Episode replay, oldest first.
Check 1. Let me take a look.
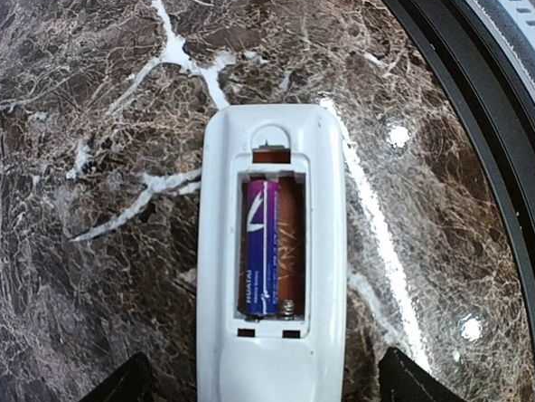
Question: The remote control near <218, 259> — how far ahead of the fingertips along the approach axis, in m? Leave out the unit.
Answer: 0.02

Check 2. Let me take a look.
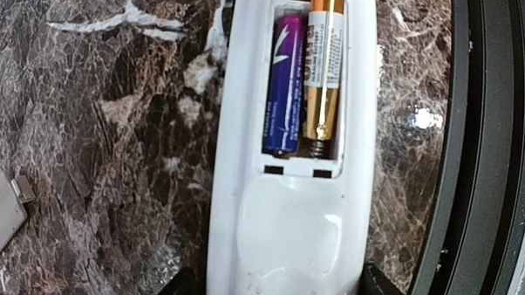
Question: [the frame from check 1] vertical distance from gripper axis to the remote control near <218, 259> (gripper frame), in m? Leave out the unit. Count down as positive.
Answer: -0.03

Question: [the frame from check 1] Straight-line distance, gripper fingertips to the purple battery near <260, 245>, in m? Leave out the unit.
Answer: 0.04

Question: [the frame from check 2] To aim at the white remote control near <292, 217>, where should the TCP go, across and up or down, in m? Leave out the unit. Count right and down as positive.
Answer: 0.00, -0.03

